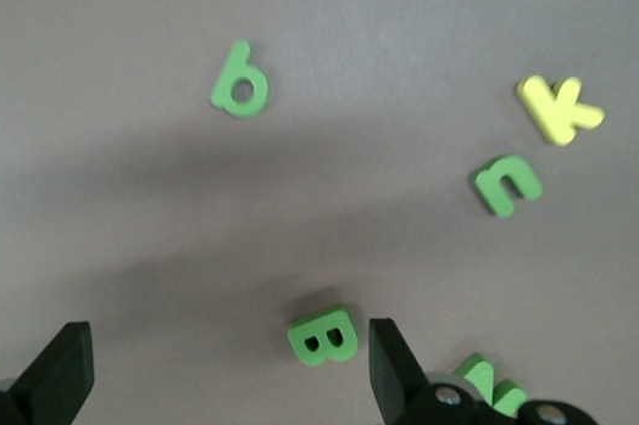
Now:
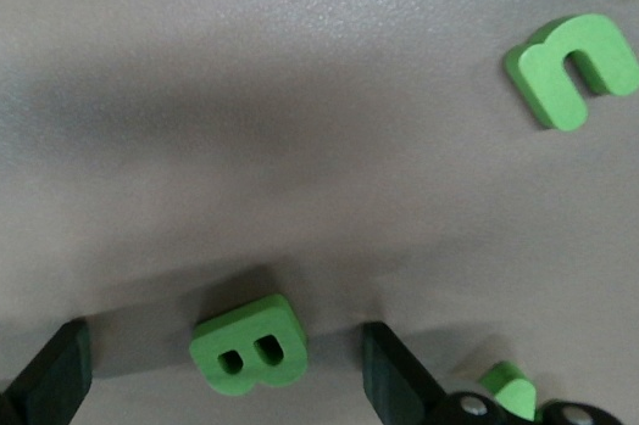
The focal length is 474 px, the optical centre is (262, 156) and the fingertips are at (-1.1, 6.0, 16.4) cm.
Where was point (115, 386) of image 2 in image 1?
[238, 357]
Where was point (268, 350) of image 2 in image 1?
[334, 338]
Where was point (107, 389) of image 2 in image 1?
[232, 358]
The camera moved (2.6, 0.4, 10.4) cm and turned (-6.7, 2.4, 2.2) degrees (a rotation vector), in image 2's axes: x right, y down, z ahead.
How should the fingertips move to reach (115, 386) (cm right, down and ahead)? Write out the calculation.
In image 1: (238, 357)
Lens distortion: small
Without the rotation = (238, 357) rotated by (6.7, -2.4, -2.2) degrees = (226, 296)
Disparity in x = 226 - 115 = 111 px
Pixels from centre = 226 - 262 = -36 px
Depth = (focal length · move right - pixels from centre · move ahead) / disparity = (474 · 2.6 - (-36) · 10.4) / 111 = (1232.4 - (-374.4)) / 111 = 1606.8 / 111 = 14.5 cm
Right of the camera = (x - centre x) · depth / focal length = (115 - 262) · 14.5 / 474 = -4.5 cm
Down from the camera = (y - centre y) · depth / focal length = (386 - 156) · 14.5 / 474 = 7.0 cm
From the fingertips = (right, down, depth) - fingertips = (-4.5, 7.0, 14.5) - (-1.1, 6.0, 16.4) = (-3.4, 1.0, -1.9) cm
Between the fingers? maybe
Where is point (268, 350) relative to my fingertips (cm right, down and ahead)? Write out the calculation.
In image 1: (334, 338)
Lens distortion: small
Without the rotation = (334, 338) rotated by (6.7, -2.4, -2.2) degrees = (317, 274)
Disparity in y = 274 - 350 = -76 px
Pixels from centre = 274 - 156 = 118 px
Depth = (focal length · move down - pixels from centre · move ahead) / disparity = (474 · 0.4 - 118 · 10.4) / (-76) = (189.6 - 1227.2) / (-76) = -1037.6 / (-76) = 13.7 cm
Right of the camera = (x - centre x) · depth / focal length = (268 - 262) · 13.7 / 474 = 0.2 cm
Down from the camera = (y - centre y) · depth / focal length = (350 - 156) · 13.7 / 474 = 5.6 cm
From the fingertips = (right, down, depth) - fingertips = (0.2, 5.6, 13.7) - (-1.1, 6.0, 16.4) = (1.3, -0.4, -2.7) cm
Between the fingers? maybe
